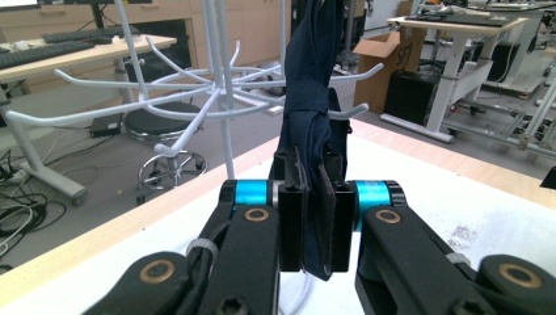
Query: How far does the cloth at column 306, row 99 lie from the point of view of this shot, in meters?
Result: 0.116 meters
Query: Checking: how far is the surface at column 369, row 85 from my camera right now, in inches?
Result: 84.8 inches
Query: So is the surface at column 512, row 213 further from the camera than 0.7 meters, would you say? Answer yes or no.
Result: no
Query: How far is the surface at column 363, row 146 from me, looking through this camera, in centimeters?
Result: 52.9 centimeters
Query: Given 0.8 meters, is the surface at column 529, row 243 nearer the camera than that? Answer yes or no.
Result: yes
